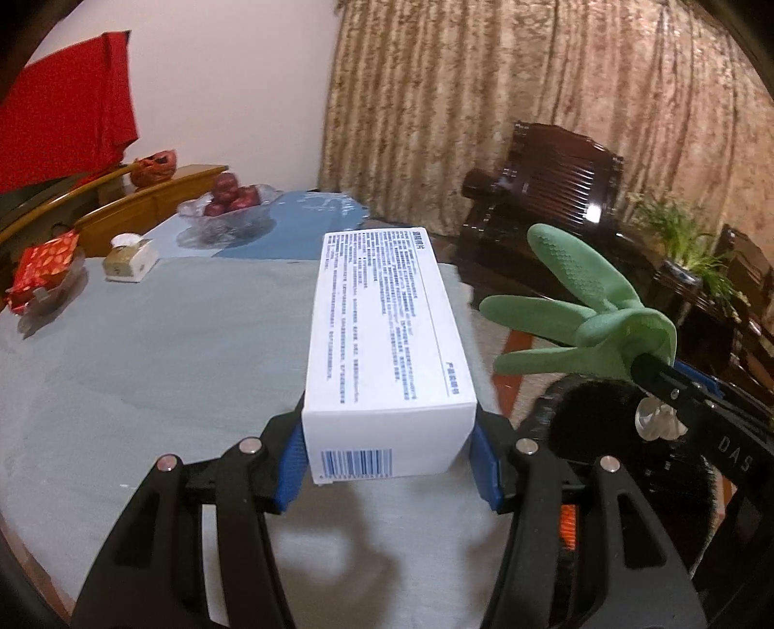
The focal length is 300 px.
Question: Let's figure out how wide the small white box at column 391, row 398 is. Reply in plain English.
Answer: About 5.3 cm, judging by the image.

Question: How far away does the dark wooden armchair at column 557, row 177 sit from the point where this was shot? Reply in plain English.
Answer: About 140.0 cm.

Question: From where this photo was taken, how far away is the pale green rubber glove at column 638, row 326? Reply in plain English.
Answer: Roughly 11.6 cm from the viewpoint.

